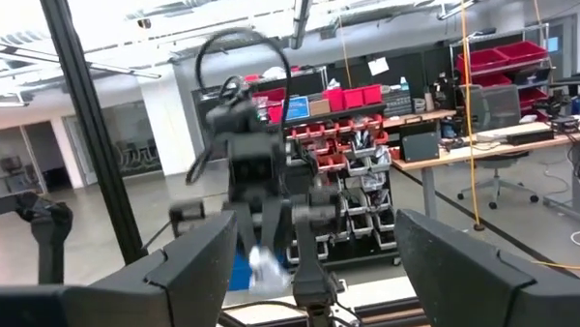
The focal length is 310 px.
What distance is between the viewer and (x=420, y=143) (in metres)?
2.211

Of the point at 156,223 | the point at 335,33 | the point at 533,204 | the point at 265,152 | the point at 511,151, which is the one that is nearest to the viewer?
the point at 265,152

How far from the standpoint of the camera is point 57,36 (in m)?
0.554

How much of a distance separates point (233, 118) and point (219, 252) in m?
0.293

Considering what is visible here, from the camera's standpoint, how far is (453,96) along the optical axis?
4.066 m

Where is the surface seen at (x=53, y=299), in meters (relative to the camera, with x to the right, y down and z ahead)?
(-0.027, 0.015, 0.034)

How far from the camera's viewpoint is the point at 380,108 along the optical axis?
7.188 ft

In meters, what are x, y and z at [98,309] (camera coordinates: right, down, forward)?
(-0.025, 0.019, 0.040)

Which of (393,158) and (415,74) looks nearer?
(393,158)

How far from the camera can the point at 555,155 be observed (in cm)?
396.7

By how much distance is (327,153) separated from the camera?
7.522ft

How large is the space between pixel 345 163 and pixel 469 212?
5.162 feet

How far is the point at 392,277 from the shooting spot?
7.117ft

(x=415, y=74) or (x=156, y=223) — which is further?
(x=415, y=74)

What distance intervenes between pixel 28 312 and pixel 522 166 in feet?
15.541

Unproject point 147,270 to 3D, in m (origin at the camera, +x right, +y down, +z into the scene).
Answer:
(-0.029, 0.022, 0.063)

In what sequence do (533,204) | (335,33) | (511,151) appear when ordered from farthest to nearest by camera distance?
(335,33)
(533,204)
(511,151)

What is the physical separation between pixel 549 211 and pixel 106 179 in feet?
11.148

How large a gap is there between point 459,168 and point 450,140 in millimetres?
2049

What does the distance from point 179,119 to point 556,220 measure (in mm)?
5198

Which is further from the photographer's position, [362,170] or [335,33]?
[335,33]

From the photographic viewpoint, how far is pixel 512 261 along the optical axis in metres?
0.067

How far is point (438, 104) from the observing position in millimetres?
4336
